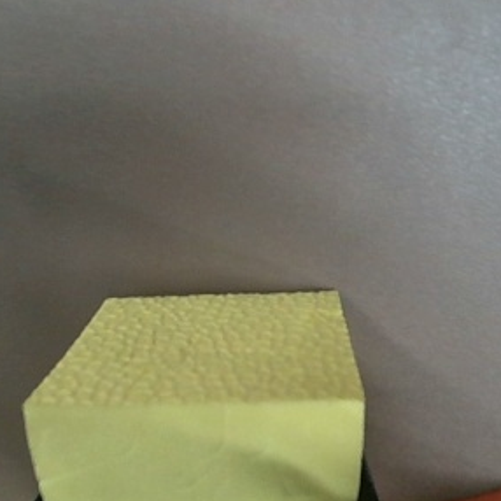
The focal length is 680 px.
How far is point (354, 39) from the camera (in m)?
0.161
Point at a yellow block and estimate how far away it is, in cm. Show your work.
Location: (195, 430)
Edge pixels: (35, 470), (358, 470)
Apparent span = 358 - 35 = 323 px
Physical span ~ 5.8 cm
Depth = focal length * physical span / apparent span = 680 * 5.8 / 323 = 12.2 cm
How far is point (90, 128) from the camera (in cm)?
16.9
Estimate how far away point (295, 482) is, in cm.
12.1
